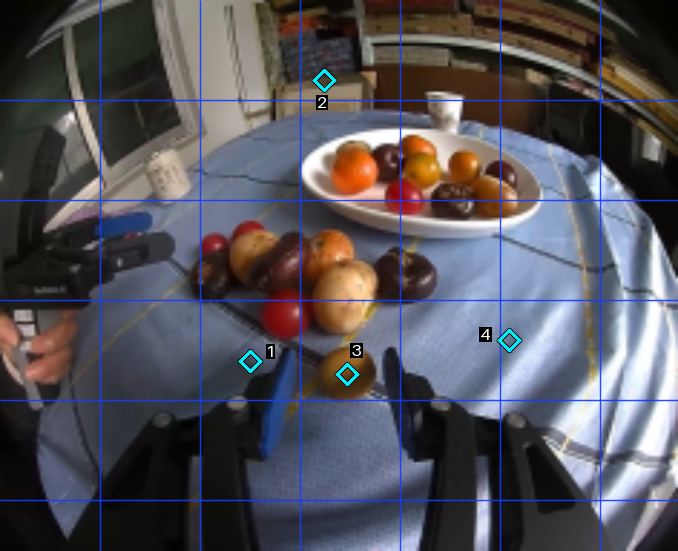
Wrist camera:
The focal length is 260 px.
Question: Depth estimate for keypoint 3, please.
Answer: 12 cm.

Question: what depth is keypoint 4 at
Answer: 14 cm.

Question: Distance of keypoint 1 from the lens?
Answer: 15 cm.

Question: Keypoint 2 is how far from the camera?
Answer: 114 cm.

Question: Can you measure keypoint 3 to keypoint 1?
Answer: 7 cm.

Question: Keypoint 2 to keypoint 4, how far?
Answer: 159 cm.

